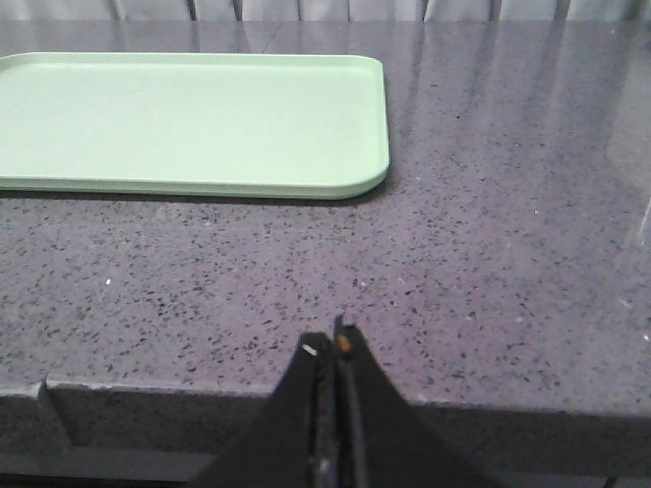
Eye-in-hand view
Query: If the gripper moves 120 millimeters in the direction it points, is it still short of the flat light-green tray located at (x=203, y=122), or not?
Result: Yes.
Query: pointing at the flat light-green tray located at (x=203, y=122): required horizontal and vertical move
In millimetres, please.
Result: 94 millimeters to the left, 16 millimeters up.
